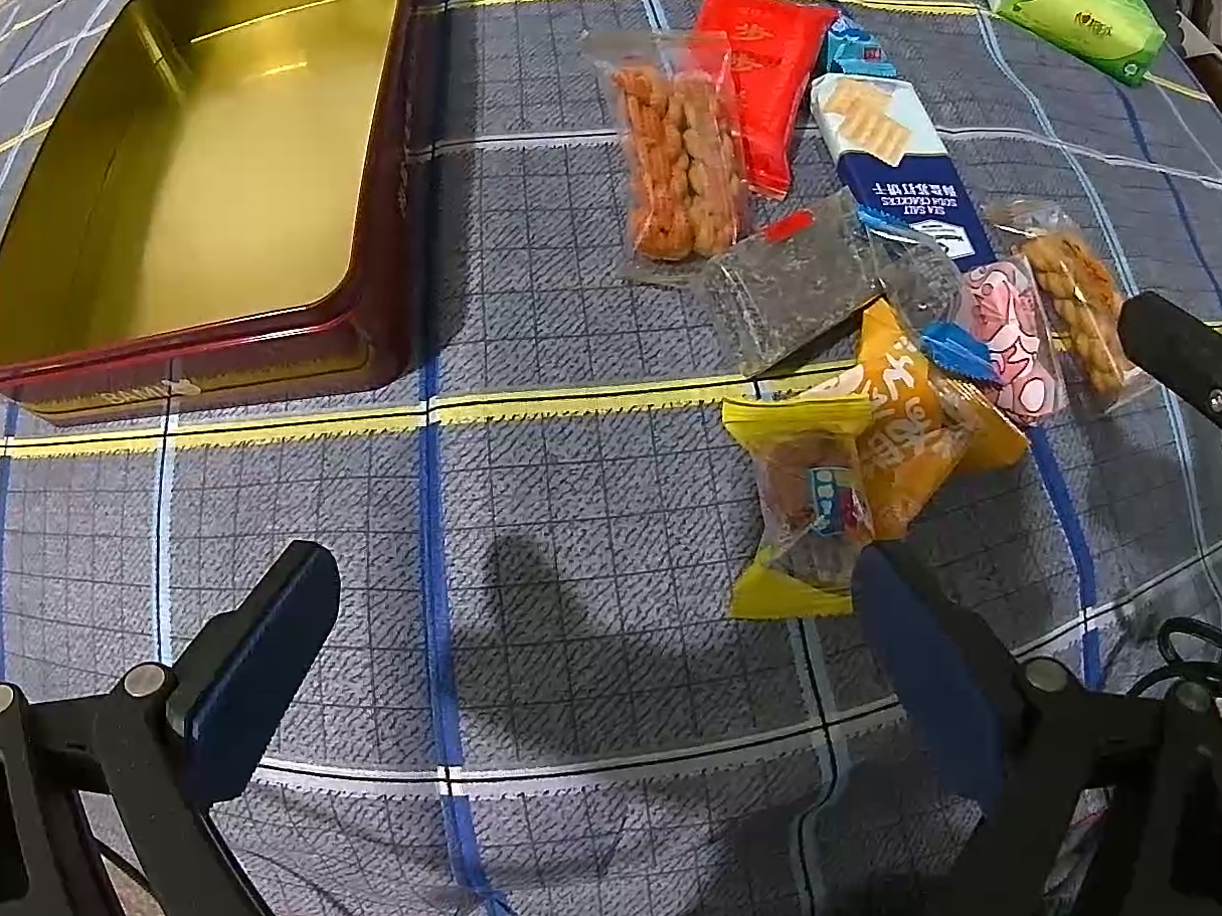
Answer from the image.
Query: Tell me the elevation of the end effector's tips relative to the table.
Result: 1.7 inches.
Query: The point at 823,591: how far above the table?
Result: 1.3 inches.
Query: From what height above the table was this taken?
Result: 6.9 inches.
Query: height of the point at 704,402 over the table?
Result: 0.0 inches.
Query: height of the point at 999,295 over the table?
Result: 1.5 inches.
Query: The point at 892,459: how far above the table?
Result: 0.9 inches.
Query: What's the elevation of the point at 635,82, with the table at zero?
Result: 1.3 inches.
